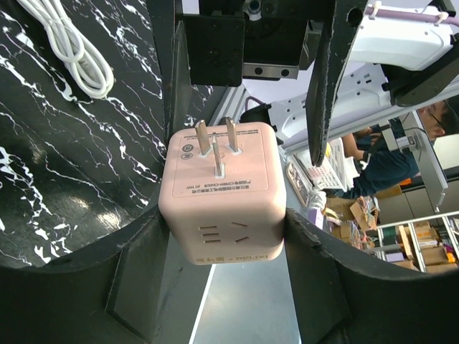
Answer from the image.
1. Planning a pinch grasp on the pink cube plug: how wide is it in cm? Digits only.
5.5
